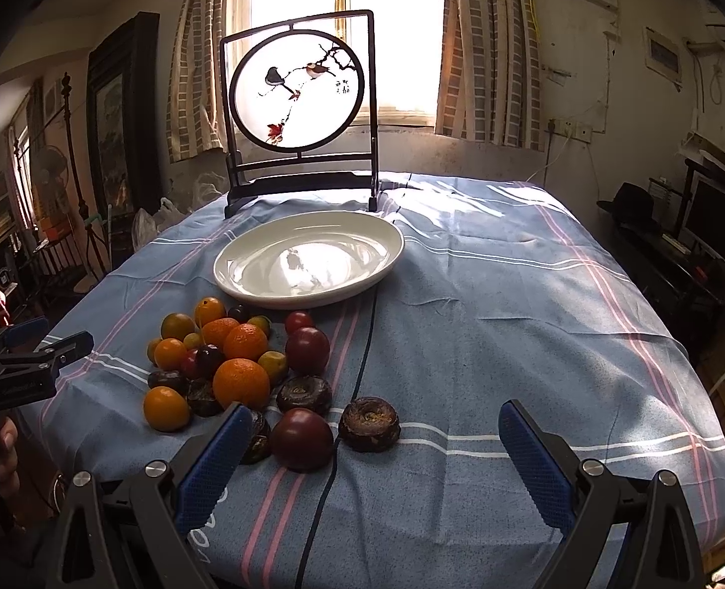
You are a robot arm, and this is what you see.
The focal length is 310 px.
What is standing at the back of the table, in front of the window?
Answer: It's a dark-framed decorative screen with a round panel showing birds on a branch.
whats closer to the camera the point at (364,309) or the dark brown ridged fruit at (369,422)
Answer: dark brown ridged fruit at (369,422)
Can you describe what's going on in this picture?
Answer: A gripper reaches over a table with a blue striped cloth, where a pile of colourful fruit sits near an empty white plate and a framed round bird picture stands by a window.
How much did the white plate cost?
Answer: Can't tell from the photo.
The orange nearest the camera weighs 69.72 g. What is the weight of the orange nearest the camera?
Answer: 69.72 g
